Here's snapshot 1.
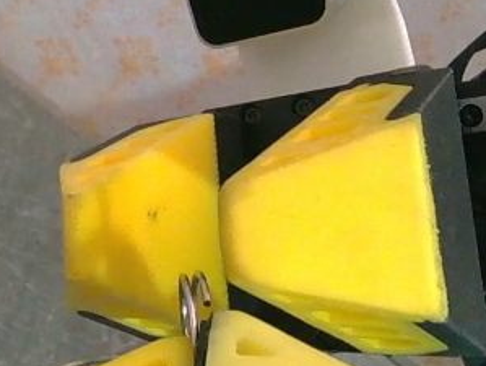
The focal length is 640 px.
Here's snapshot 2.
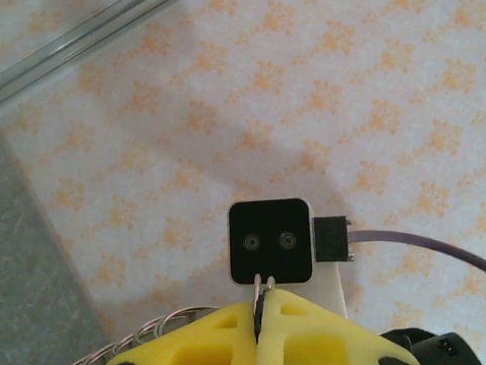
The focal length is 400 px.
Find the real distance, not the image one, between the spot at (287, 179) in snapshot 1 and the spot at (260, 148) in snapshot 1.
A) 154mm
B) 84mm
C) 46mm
B
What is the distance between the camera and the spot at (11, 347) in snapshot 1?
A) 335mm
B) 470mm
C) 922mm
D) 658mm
B
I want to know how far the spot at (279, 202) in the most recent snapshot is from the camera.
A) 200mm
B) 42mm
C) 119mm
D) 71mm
A
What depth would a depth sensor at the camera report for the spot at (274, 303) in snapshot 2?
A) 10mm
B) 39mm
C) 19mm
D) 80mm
D
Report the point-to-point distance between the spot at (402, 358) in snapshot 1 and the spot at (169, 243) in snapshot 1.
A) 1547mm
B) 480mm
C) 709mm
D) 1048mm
C
